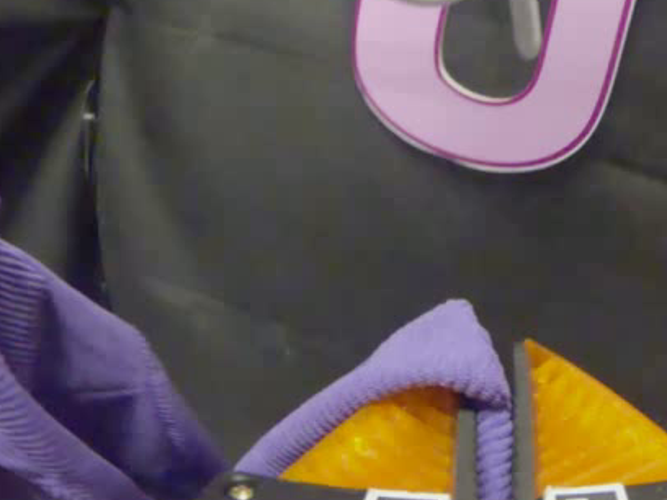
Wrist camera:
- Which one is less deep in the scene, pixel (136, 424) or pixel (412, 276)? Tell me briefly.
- In the depth comparison of pixel (136, 424) and pixel (412, 276), the closer one is pixel (136, 424).
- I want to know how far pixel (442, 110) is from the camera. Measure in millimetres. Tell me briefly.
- Along the camera's viewing axis, pixel (442, 110) is 438 mm out.
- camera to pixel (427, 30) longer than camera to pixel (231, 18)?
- No.
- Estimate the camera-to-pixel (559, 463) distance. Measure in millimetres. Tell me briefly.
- Relative to the camera, pixel (559, 463) sits at a depth of 88 mm.
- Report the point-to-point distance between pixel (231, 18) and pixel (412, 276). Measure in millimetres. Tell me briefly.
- The segment joining pixel (231, 18) and pixel (412, 276) has a length of 363 mm.
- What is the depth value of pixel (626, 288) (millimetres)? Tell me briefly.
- Pixel (626, 288) lies at roughly 401 mm from the camera.
